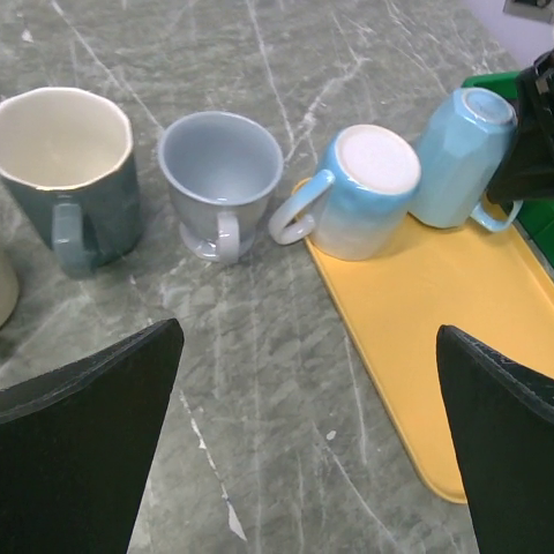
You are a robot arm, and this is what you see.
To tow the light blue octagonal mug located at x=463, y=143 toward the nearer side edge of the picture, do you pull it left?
no
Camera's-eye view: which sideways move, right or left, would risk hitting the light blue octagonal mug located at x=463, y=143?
right
